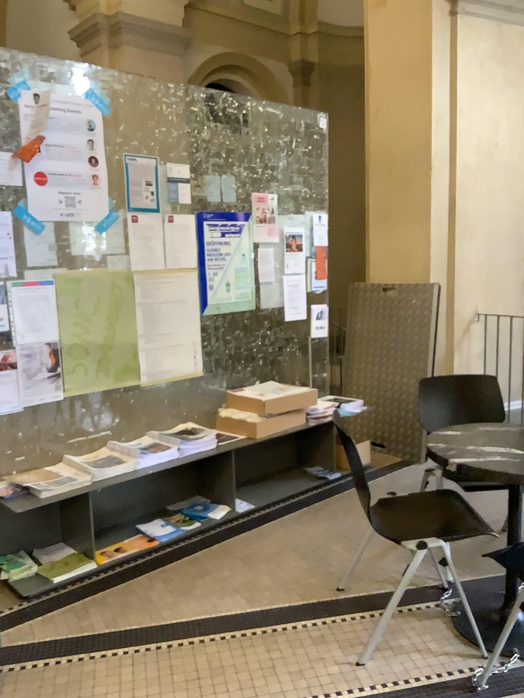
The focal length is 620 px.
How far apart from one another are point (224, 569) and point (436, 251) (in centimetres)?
267

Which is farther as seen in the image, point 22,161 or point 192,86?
point 192,86

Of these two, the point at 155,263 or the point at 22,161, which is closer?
the point at 22,161

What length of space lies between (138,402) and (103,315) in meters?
0.53

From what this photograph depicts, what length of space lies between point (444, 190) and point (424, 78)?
76cm

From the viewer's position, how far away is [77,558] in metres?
2.92

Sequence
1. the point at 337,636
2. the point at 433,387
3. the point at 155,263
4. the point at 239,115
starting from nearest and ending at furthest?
the point at 337,636 → the point at 433,387 → the point at 155,263 → the point at 239,115

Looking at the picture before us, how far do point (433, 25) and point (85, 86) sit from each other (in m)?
2.44

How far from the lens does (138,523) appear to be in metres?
3.30

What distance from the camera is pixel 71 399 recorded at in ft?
10.2

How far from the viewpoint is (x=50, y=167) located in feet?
9.62

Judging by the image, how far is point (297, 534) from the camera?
321cm

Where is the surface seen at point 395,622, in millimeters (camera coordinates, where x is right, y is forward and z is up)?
(519, 2402, -1061)

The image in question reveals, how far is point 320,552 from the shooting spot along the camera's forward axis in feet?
9.86

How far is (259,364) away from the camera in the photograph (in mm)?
4016

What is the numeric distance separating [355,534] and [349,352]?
1.89m

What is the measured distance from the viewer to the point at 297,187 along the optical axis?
4.08 m

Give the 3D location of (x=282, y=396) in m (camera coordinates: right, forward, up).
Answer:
(0.12, 3.74, -0.29)

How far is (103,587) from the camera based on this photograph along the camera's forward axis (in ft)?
8.95

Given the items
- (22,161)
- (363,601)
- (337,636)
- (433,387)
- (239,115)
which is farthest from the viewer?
(239,115)

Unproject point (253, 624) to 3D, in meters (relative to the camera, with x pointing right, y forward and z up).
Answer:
(-0.03, 2.41, -1.08)

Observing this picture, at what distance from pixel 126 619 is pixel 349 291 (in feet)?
9.98
